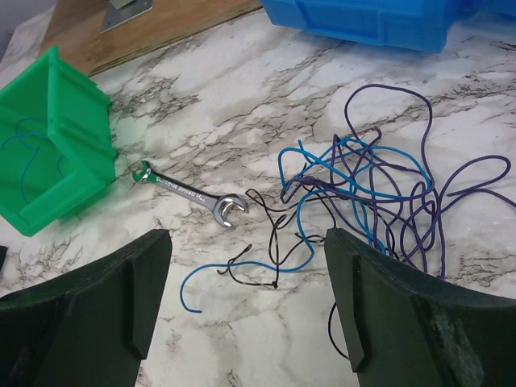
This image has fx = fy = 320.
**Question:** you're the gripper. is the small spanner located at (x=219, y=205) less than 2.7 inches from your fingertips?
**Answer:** nope

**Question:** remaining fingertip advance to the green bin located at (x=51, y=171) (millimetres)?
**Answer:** about 200 millimetres

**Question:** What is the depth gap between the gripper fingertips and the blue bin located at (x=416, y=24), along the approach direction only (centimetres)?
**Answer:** about 13.0 centimetres

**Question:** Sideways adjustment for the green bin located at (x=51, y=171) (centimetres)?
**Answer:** 25.7 centimetres left

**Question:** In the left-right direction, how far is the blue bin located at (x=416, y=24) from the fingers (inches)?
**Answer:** 4.2 inches right

